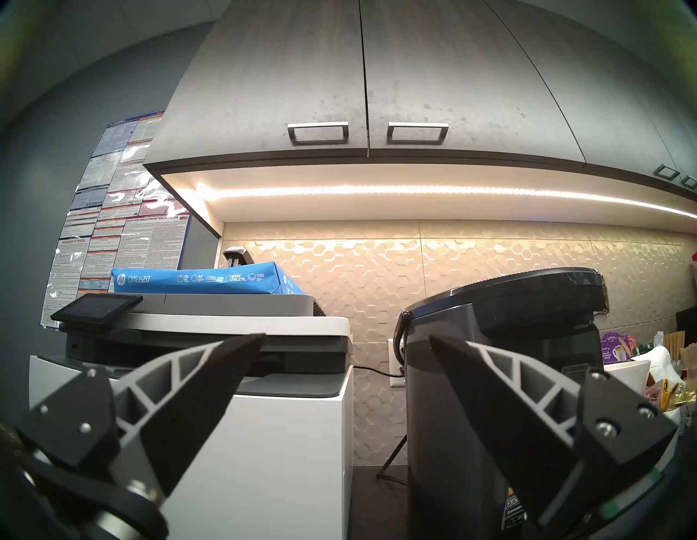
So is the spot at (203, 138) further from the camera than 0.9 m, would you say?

No.

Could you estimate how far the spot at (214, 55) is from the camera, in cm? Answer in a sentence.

The camera sees the spot at (214, 55) at a depth of 59.4 cm.

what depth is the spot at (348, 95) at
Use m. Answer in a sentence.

In this image, the depth of the spot at (348, 95) is roughly 0.513 m.

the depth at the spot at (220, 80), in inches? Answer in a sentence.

The spot at (220, 80) appears at a camera distance of 21.7 in.

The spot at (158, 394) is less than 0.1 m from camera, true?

Yes.

